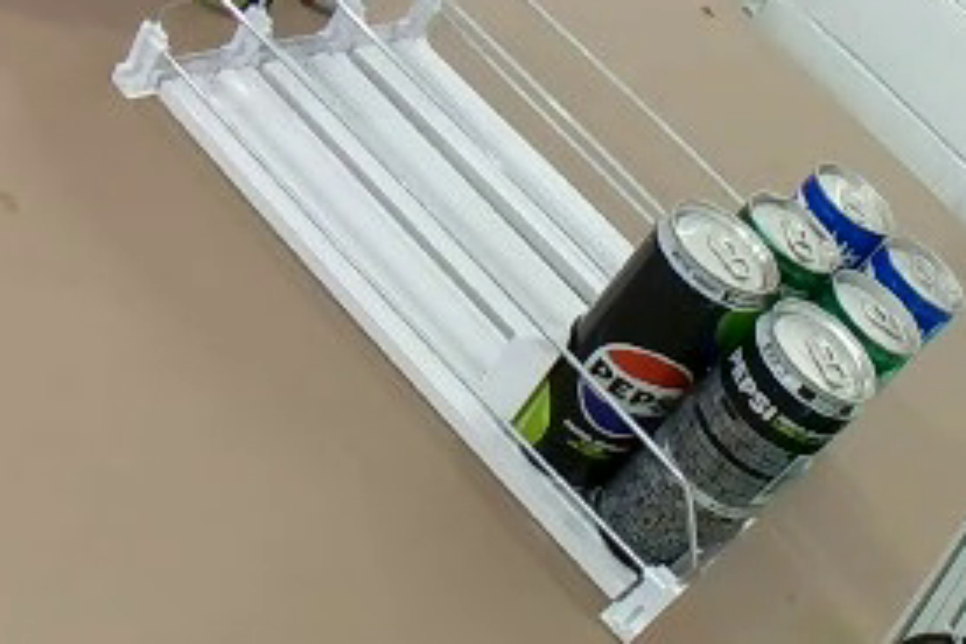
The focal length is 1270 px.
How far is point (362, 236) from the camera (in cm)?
61.9
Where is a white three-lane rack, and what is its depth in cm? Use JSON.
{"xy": [404, 134], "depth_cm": 69.9}
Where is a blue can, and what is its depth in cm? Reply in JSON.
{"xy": [915, 274], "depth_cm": 62.1}
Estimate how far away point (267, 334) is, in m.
0.544
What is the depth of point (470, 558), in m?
0.527
